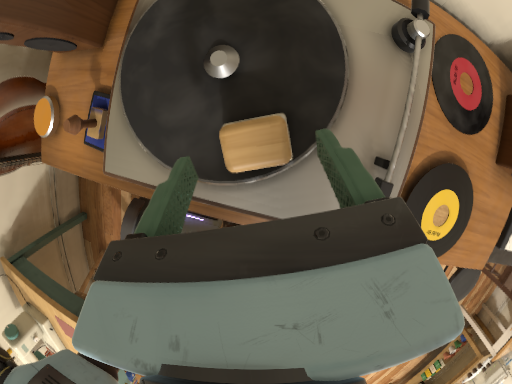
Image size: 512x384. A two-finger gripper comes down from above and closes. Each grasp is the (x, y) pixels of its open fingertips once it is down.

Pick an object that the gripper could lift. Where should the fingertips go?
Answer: [[250, 108], [263, 174]]

